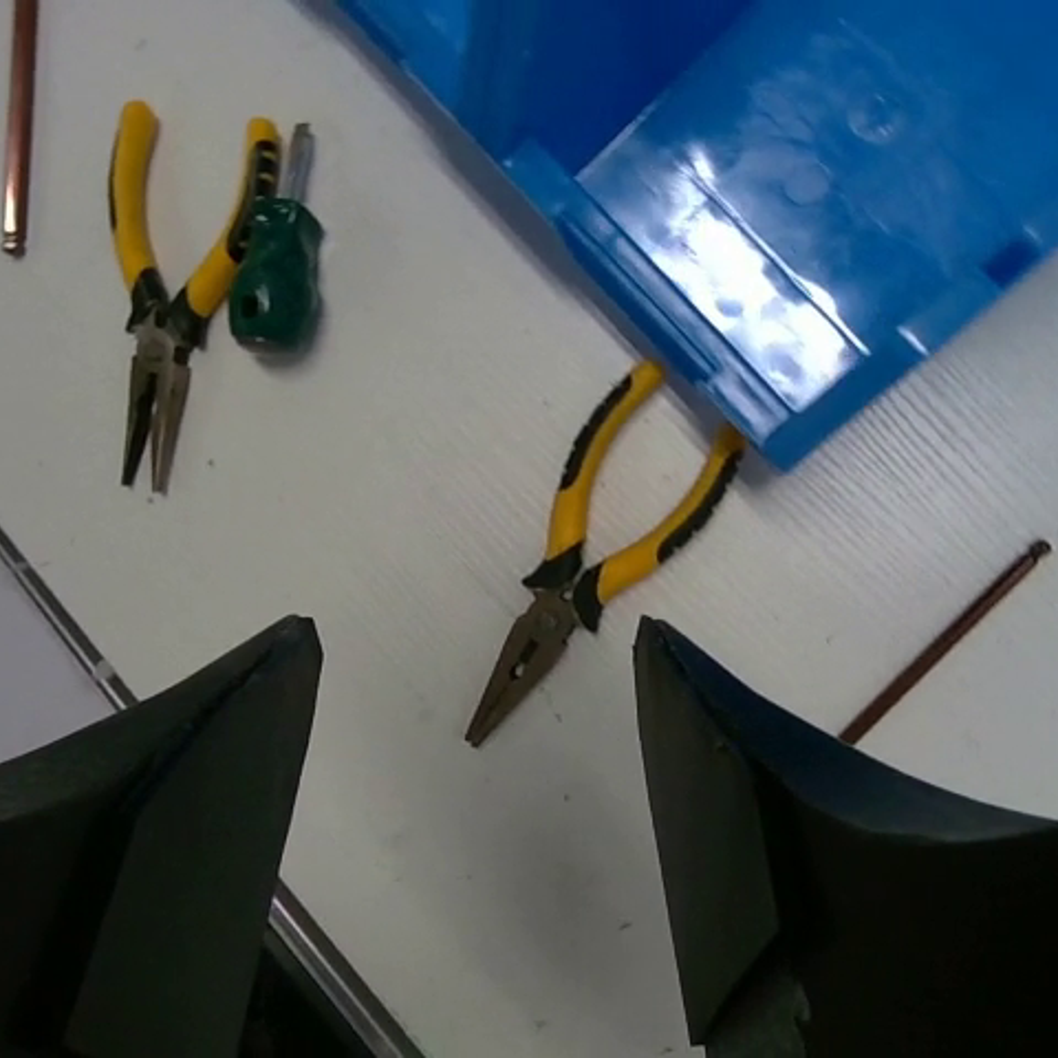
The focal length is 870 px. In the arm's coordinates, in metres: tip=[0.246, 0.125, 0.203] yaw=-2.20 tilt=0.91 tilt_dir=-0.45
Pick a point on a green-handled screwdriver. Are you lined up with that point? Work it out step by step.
Green-handled screwdriver: at (274, 303)
Going straight down, the gripper lands at: (602, 587)
Offset right in the picture: about -0.125 m
Offset up in the picture: about 0.108 m
Picture right, in the arm's axes = (cos(yaw), sin(yaw)) = (cos(-2.20), sin(-2.20)) = (-0.589, -0.808)
Picture up, in the arm's axes = (-sin(yaw), cos(yaw)) = (0.808, -0.589)
Move = offset right * picture right + offset up * picture up = -0.125 * (-0.589, -0.808) + 0.108 * (0.808, -0.589) = (0.161, 0.037) m
New position = tip + move = (0.246, 0.125) + (0.161, 0.037) = (0.407, 0.162) m
Length of the move = sqrt(0.161^2 + 0.037^2) = 0.165 m
Lined up (within 0.02 m)? 0.165 >= 0.02, so no
